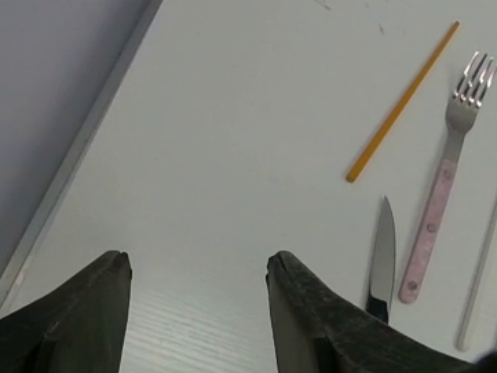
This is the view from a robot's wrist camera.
**Compute the distance along the gripper's forward axis from the finger tips to the fork at column 467, row 99. Answer in inches. Roughly is fine. Number only.**
10

**Quick sanity check: is the orange chopstick at column 390, row 120 closer than 6.2 inches to the end effector tips?**
No

**Sideways distance, fingertips to the fork at column 467, row 99 (inches)? Roughly is fine.**
right by 8

